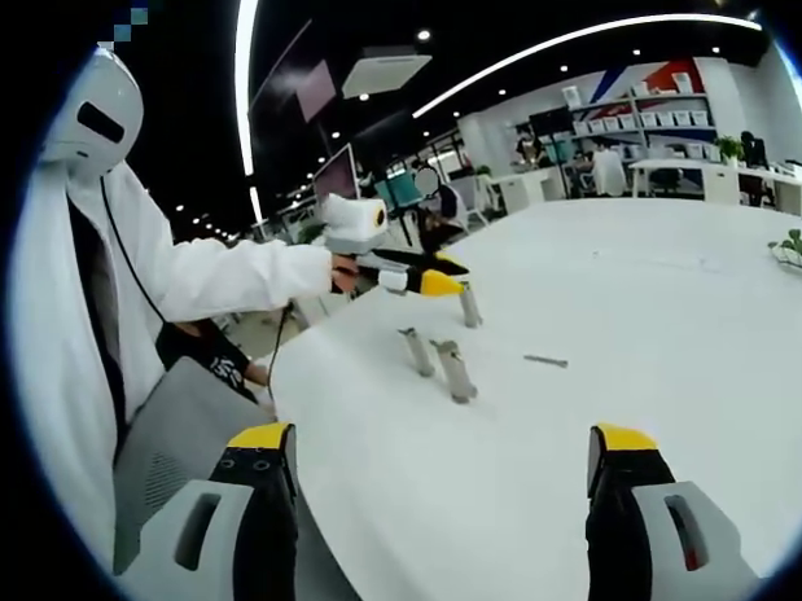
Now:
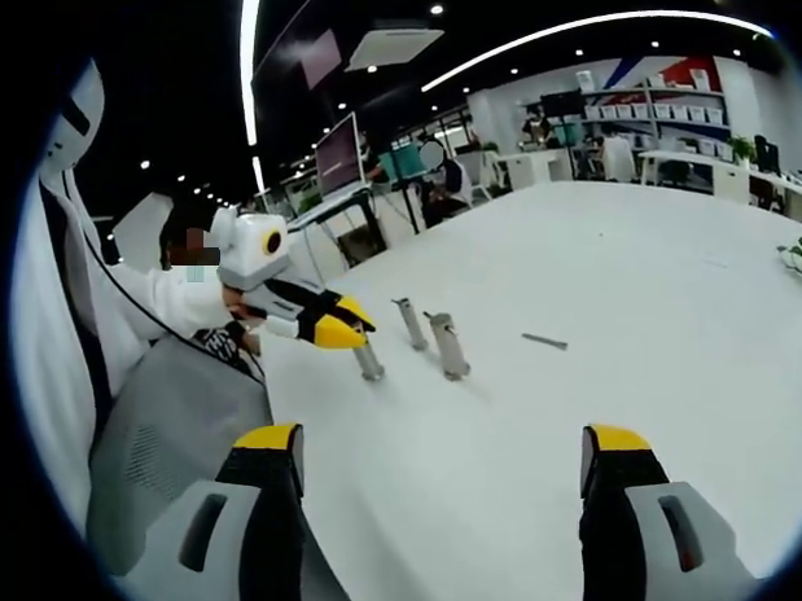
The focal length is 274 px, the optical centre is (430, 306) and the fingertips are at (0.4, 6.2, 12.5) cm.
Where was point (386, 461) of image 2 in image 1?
[398, 479]
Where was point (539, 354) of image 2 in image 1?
[541, 373]
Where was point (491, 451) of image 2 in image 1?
[499, 466]
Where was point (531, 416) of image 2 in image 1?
[536, 431]
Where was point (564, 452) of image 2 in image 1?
[568, 464]
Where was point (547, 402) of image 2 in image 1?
[551, 417]
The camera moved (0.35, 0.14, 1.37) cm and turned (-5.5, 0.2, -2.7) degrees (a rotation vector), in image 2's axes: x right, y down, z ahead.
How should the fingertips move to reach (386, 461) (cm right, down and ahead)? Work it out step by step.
Match in image 1: (398, 479)
Lens distortion: too large to triangulate
Estimated depth ~ 19.7 cm
Right of the camera ~ -3.6 cm
Down from the camera ~ 12.7 cm
Offset = (right, down, depth) - fingertips = (-3.6, 12.7, 19.7) - (0.4, 6.2, 12.5) = (-4.0, 6.5, 7.2) cm
Between the fingers? no
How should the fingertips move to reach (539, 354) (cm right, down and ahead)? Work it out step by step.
Match in image 1: (541, 373)
Lens distortion: small
Corrected for the turn = (541, 373) rotated by (5.5, -0.2, 2.7) degrees = (535, 351)
Disparity in x = 535 - 539 = -4 px, too small to triangulate
Estimated depth ~ 25.1 cm
Right of the camera ~ 10.7 cm
Down from the camera ~ 4.7 cm
Offset = (right, down, depth) - fingertips = (10.7, 4.7, 25.1) - (0.4, 6.2, 12.5) = (10.3, -1.5, 12.6) cm
Between the fingers? no
